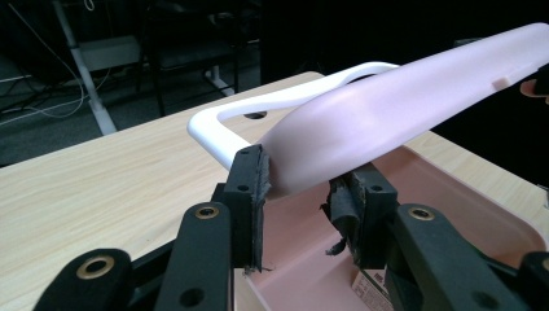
Q: Tell me which of point (414, 26) and point (119, 172) is more distant from the lens.
A: point (414, 26)
Q: Would you say point (52, 277) is behind point (361, 253), depth-wise, from the camera's view?
A: yes
Q: What depth would a depth sensor at the camera report for point (354, 233) (centimeters)?
A: 8.2 cm
Q: Please tell me the depth of point (13, 227) as seen from the camera. Use centimeters.
A: 34.2 cm
Q: So how far is point (3, 204) from point (414, 26) (centimeters)?
A: 101.0 cm
Q: What is the depth value of point (3, 204) (centimeters)?
A: 36.7 cm
Q: Could you tell me how far apart point (13, 227) and point (52, 277) really are (centimeters)?
A: 10.2 cm
